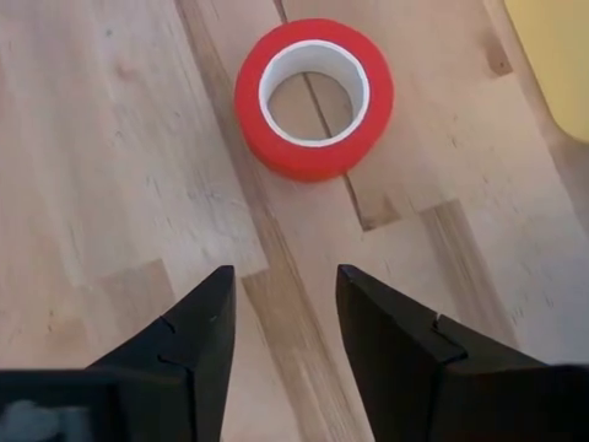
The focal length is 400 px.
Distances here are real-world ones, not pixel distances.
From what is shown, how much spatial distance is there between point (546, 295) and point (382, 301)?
12.8 centimetres

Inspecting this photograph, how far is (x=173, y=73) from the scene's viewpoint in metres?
0.179

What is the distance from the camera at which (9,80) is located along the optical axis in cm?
17.6

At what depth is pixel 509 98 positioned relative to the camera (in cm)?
18.4

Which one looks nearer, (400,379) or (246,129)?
(400,379)

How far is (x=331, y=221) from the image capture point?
0.582 ft

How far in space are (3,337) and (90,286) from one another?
0.153ft

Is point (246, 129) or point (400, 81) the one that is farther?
point (400, 81)

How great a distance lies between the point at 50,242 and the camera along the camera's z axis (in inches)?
6.76

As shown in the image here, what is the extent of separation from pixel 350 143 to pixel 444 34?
0.253 feet

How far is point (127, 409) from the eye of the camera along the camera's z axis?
0.035m

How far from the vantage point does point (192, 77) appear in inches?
7.06

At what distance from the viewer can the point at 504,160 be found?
0.182 meters

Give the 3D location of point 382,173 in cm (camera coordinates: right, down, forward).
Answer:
(3.8, -2.1, 18.0)

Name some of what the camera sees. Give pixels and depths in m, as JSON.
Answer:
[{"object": "red tape roll", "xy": [314, 98], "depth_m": 0.181}]

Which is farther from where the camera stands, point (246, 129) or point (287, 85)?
point (287, 85)

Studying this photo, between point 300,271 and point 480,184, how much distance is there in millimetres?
87

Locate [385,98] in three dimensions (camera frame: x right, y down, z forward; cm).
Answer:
(3.5, -4.7, 15.7)
